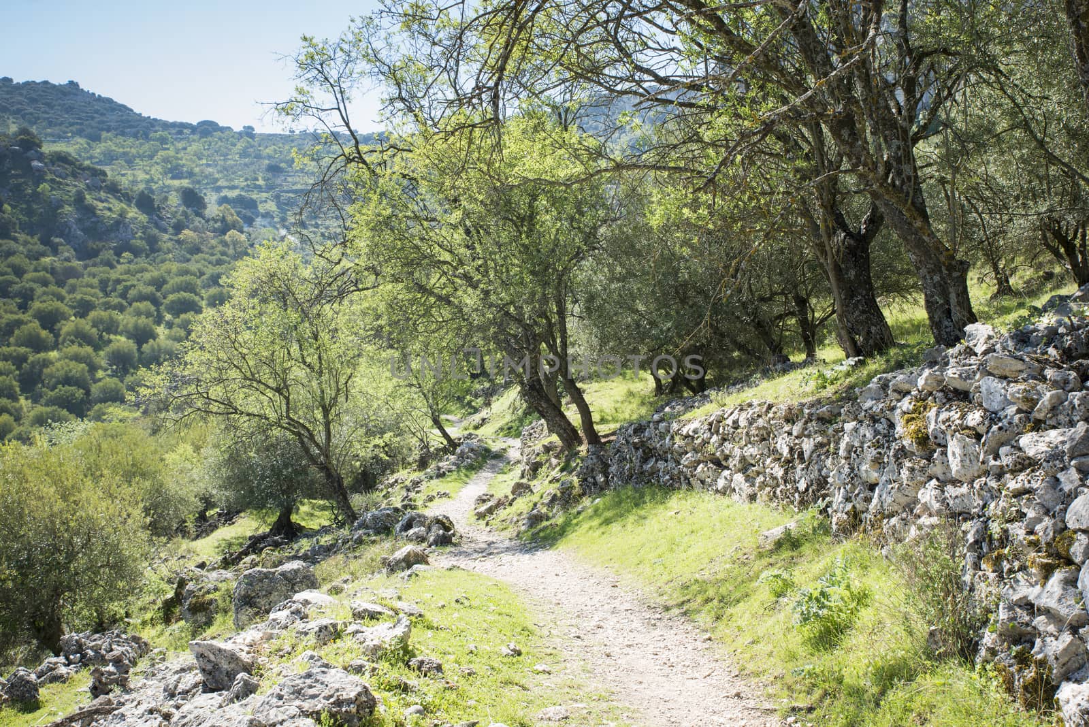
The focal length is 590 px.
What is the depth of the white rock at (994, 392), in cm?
552.1
